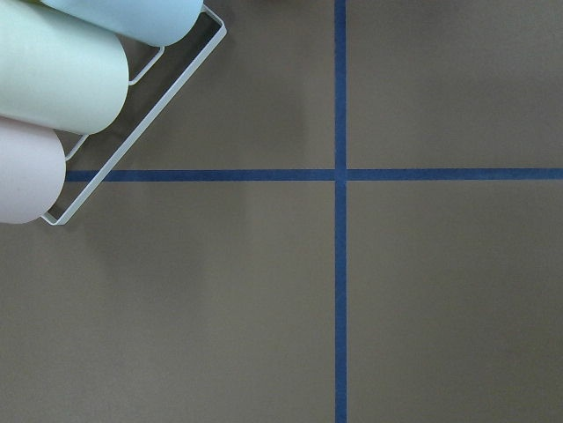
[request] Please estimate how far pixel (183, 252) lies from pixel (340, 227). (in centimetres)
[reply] 13.9 centimetres
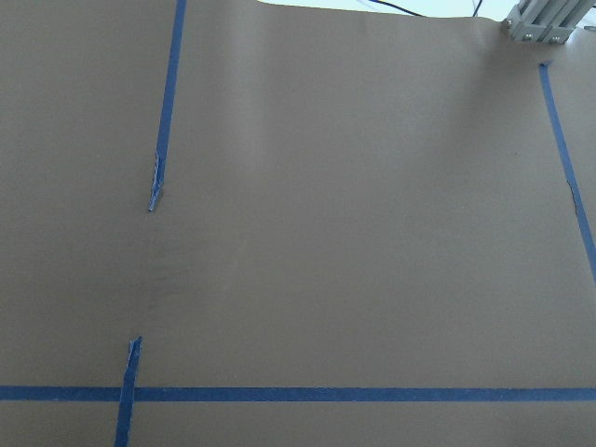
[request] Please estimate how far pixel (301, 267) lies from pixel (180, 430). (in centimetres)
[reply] 15.2 centimetres
